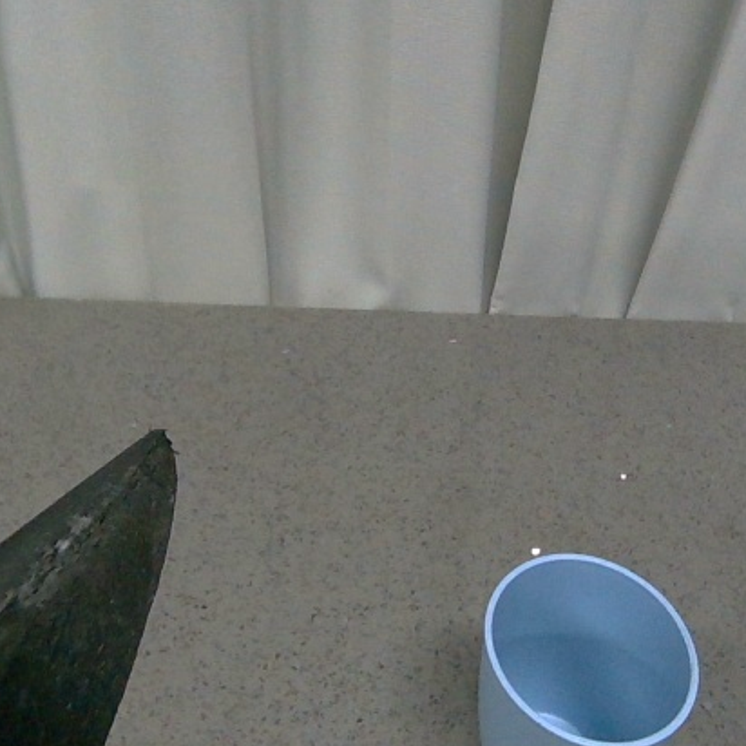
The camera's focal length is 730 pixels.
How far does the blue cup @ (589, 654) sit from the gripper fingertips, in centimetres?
26.5
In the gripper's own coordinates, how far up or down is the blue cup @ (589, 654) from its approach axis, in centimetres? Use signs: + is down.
22.2
